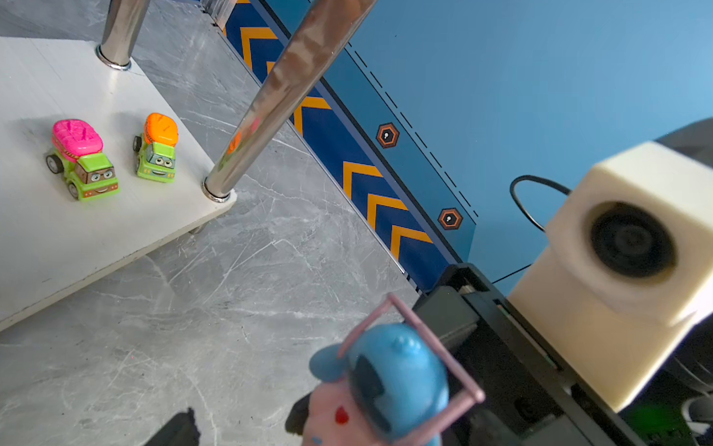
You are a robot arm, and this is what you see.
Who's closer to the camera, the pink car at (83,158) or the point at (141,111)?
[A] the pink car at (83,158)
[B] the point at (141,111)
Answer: A
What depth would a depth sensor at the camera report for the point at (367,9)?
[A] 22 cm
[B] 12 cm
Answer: A
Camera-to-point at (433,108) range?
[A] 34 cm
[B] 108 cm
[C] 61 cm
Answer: C
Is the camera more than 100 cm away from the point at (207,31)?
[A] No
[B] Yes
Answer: A
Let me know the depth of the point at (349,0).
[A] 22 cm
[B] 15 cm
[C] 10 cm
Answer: A
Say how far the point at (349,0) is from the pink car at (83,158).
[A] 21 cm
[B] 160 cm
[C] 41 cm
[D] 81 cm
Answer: A
